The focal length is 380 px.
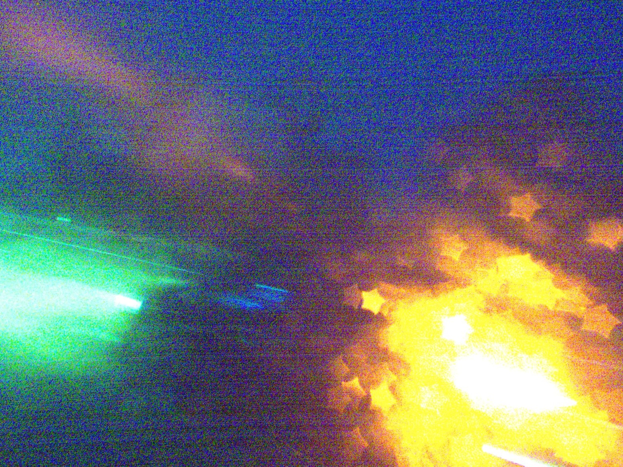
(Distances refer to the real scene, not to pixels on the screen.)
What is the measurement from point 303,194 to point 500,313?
33005mm

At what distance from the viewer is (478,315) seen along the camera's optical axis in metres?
2.01

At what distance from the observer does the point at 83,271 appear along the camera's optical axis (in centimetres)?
1031

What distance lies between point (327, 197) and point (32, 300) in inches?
980

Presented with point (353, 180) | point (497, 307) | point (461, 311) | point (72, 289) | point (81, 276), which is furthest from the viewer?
point (353, 180)

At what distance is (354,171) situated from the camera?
97.5 feet

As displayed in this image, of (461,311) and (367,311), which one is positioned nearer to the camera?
(461,311)

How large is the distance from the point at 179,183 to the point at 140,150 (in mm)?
12807

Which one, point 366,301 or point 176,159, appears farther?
point 176,159

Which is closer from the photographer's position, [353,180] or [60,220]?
[60,220]

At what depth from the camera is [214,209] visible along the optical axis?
36037mm

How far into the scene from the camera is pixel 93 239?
22.5 m

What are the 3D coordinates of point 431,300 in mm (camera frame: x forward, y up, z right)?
(2159, -366, 682)

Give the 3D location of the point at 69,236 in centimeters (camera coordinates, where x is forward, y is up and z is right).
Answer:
(2314, -19, -1445)

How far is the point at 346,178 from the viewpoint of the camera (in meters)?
30.7

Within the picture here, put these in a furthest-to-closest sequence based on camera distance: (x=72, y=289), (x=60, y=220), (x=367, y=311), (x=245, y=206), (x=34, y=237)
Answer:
(x=245, y=206), (x=60, y=220), (x=34, y=237), (x=72, y=289), (x=367, y=311)

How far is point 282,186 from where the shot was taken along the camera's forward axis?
35.3m

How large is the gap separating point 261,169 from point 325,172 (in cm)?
896

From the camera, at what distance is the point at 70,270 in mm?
10212

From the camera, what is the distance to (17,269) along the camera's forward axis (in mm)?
9272

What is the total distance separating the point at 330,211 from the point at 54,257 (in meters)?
20.7

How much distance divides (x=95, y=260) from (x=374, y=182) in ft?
78.4

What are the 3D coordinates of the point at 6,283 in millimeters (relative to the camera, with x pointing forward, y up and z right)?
(7434, -927, -5872)
